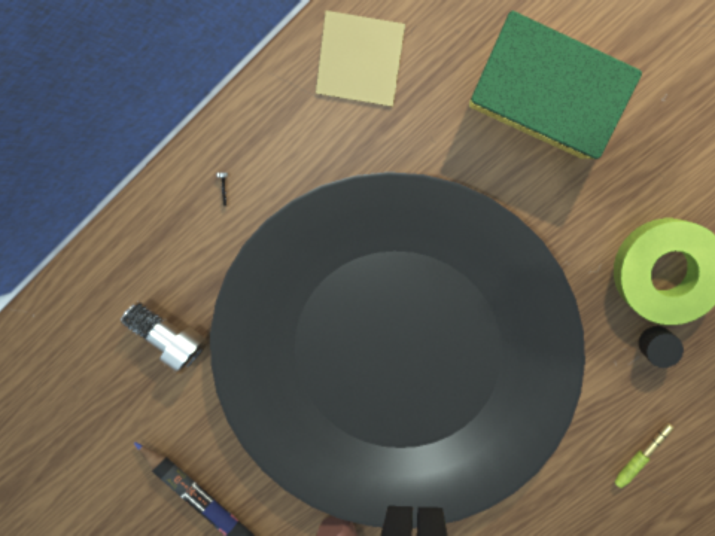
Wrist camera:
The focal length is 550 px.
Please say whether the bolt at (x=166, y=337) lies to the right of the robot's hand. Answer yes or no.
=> no
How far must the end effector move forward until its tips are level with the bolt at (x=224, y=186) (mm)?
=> 285 mm from the fingertips.
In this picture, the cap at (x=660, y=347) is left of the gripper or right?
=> Should be right.
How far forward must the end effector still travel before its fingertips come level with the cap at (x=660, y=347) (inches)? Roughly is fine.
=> 10 in in the pointing direction.
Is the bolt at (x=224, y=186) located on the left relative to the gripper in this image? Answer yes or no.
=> yes
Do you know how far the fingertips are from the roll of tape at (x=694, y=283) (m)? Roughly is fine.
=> approx 0.32 m
